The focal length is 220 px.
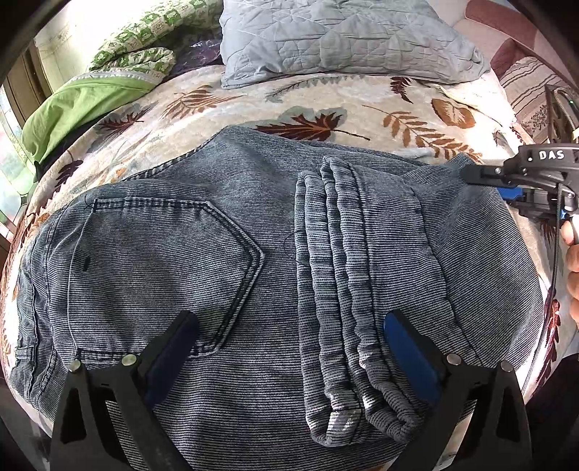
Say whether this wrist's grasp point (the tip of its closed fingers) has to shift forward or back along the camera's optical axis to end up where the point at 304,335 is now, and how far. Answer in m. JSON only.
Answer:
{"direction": "back", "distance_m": 0.028}

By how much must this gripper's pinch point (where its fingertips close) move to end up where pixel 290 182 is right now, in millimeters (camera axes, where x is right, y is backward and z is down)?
(2, -21, -82)

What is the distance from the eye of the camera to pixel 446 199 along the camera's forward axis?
12.8 centimetres

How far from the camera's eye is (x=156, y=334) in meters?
0.096

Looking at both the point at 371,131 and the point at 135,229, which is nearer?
the point at 135,229

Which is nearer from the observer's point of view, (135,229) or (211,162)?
(135,229)

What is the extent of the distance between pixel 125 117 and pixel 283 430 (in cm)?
53.9

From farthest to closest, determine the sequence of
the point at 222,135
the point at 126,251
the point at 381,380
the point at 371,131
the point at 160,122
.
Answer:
1. the point at 160,122
2. the point at 371,131
3. the point at 222,135
4. the point at 126,251
5. the point at 381,380

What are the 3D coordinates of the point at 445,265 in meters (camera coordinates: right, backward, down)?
(0.094, -0.109, 0.010)

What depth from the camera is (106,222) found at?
114 mm

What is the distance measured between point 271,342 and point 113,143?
1.362 feet

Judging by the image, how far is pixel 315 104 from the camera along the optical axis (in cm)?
25.7

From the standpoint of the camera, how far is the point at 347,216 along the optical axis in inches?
4.85

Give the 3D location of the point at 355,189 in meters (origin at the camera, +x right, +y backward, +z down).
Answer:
(0.042, -0.131, -0.037)

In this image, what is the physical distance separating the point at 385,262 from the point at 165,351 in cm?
11.3

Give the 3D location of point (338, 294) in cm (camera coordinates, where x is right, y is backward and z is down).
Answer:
(2.6, -10.9, 2.3)

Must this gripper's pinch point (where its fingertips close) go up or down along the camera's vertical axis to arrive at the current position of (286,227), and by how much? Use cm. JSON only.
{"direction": "up", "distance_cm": 4.8}

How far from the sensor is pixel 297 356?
3.84 inches

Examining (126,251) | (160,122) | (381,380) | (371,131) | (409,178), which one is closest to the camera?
(381,380)

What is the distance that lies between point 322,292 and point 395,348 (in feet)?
0.151

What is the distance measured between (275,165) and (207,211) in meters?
0.062

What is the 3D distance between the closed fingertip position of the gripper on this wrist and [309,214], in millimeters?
57

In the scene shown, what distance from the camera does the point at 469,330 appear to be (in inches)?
3.40

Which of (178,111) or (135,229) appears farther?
(178,111)

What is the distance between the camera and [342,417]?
0.073 metres

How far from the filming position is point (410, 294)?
4.09 inches
